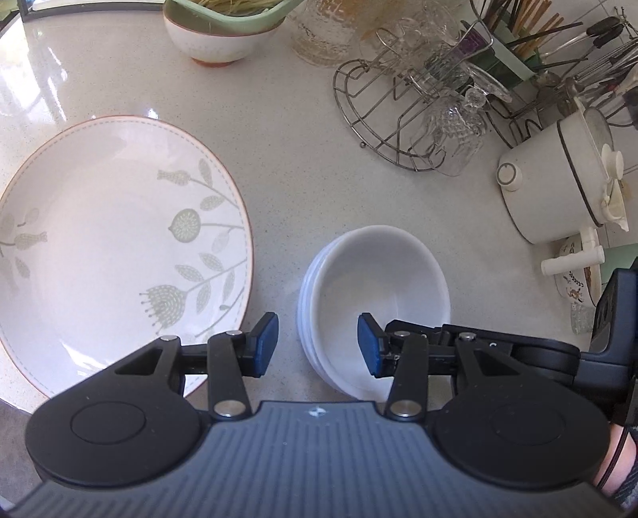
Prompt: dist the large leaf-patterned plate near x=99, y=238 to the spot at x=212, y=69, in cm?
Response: 19 centimetres

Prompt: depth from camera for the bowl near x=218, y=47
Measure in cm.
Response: 20 centimetres

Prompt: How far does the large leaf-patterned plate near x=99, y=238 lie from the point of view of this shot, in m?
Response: 0.17 metres

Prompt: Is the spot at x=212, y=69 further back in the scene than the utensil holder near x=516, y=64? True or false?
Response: False

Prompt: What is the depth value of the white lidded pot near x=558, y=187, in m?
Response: 0.30 metres

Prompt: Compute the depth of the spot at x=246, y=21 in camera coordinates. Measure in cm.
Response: 16 centimetres

